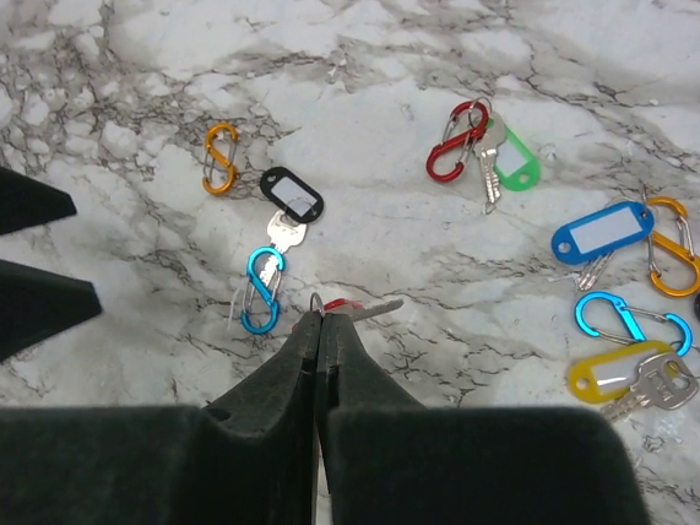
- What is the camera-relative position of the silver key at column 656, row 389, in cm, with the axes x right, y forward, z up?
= (14.2, 21.9, -5.8)
